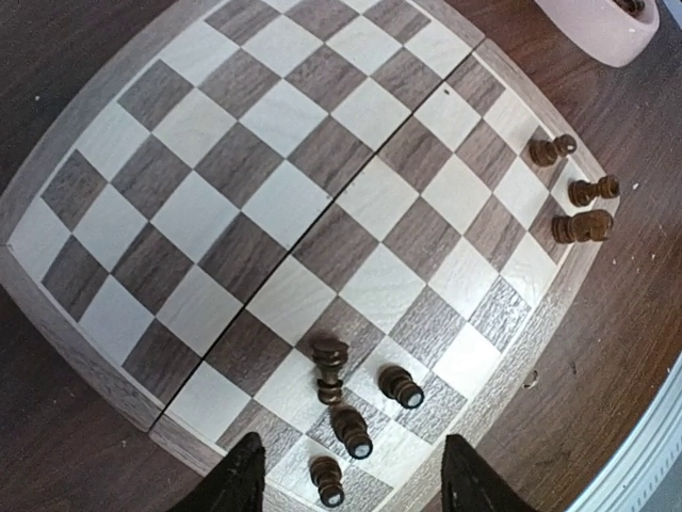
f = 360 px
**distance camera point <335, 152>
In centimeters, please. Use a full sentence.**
The estimated depth of point <335, 152> from the camera is 16.0 cm.

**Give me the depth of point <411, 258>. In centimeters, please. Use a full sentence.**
Point <411, 258> lies at roughly 16.7 cm from the camera.

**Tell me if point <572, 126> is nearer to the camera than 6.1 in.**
no

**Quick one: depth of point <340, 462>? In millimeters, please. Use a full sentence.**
The camera sees point <340, 462> at a depth of 159 mm.

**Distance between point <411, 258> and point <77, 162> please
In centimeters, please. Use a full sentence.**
A string stretched from point <411, 258> to point <77, 162> would measure 17.2 cm.

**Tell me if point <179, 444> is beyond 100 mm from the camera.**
yes

